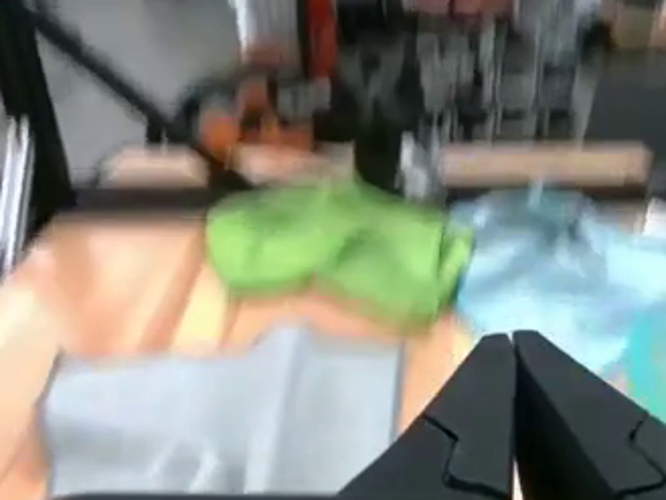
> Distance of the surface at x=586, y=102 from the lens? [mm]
Roughly 2292 millimeters.
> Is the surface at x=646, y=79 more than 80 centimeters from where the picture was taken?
yes
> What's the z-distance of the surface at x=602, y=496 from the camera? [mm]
Somewhere near 58 millimeters.
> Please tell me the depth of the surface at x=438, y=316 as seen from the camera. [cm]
It's roughly 57.6 centimeters from the lens.
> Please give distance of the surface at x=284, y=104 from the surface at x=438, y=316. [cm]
Close to 22.5 centimeters.
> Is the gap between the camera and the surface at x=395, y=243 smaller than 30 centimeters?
no
